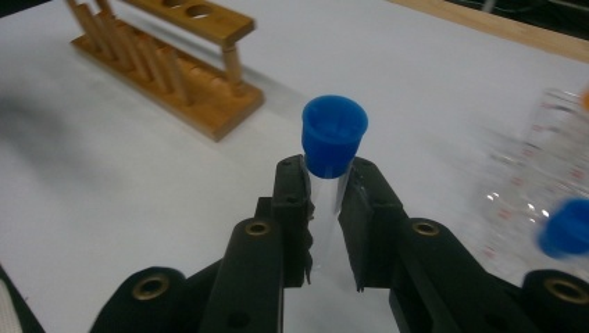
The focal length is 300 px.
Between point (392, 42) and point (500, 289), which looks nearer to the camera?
point (500, 289)

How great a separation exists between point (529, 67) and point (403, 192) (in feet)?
0.78

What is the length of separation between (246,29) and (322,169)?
19.1 cm

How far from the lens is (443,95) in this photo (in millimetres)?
305

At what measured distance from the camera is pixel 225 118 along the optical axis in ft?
0.88

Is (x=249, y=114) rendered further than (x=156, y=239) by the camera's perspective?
Yes

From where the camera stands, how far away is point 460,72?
327 mm

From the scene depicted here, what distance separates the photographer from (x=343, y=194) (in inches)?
3.60

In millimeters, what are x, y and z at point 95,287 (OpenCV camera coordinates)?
(-130, 80, 196)

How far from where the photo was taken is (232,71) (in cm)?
26.1

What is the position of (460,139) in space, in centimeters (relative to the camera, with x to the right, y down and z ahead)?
(14.9, -2.4, 26.9)

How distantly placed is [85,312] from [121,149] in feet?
0.45

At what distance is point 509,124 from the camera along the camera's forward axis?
0.28m

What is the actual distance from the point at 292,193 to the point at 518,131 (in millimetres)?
286

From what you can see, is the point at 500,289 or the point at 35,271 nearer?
the point at 500,289

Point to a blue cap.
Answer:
[334,135]

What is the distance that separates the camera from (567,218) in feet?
0.32

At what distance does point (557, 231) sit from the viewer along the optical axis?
3.89 inches
